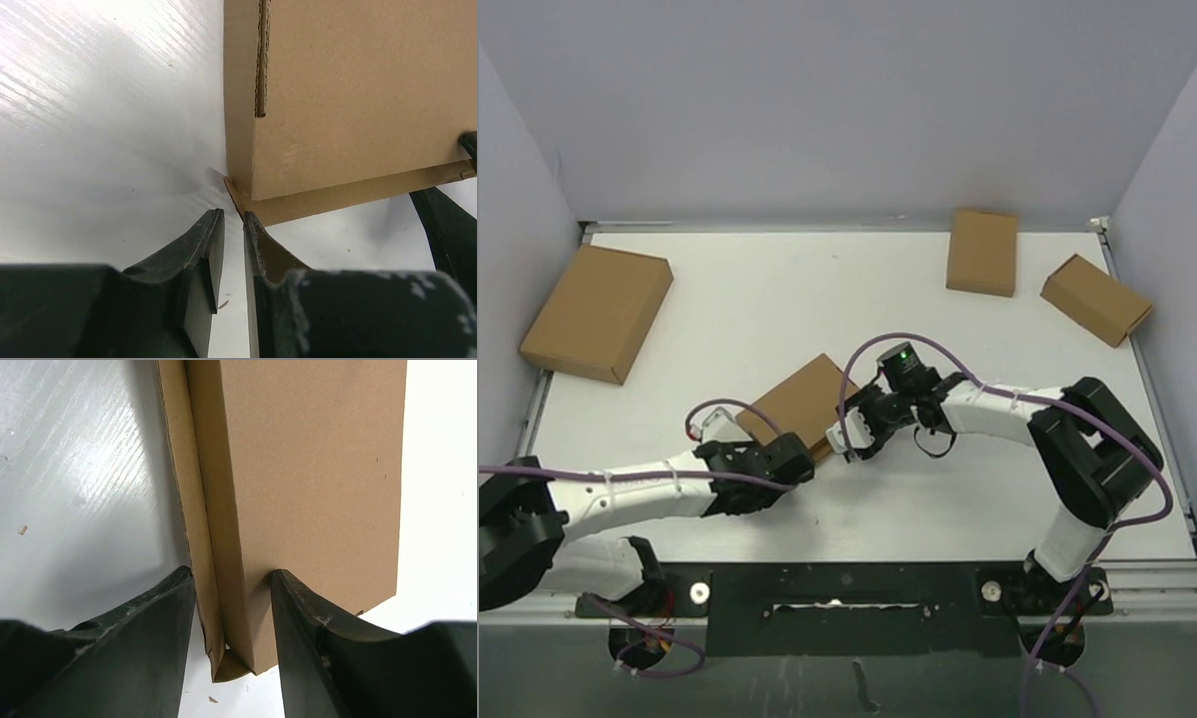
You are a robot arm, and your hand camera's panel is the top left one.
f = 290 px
The thin slit at (261, 60) is on the left or the right of the end effector?
Answer:
right
Distance of the thin slit at (261, 60) from the lens? (in centimetres) Roughly is fine.
Answer:
11 cm
